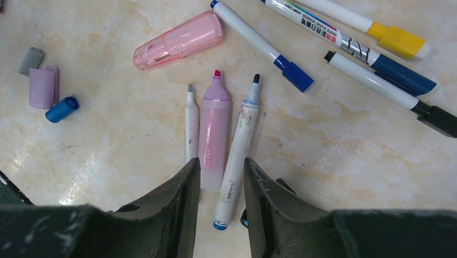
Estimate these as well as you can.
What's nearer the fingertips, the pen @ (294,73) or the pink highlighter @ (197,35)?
the pen

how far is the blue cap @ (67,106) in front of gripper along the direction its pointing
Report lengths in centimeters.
8.7 cm

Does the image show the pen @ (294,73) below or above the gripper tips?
above

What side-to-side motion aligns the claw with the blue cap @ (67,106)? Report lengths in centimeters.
left by 15.7 cm

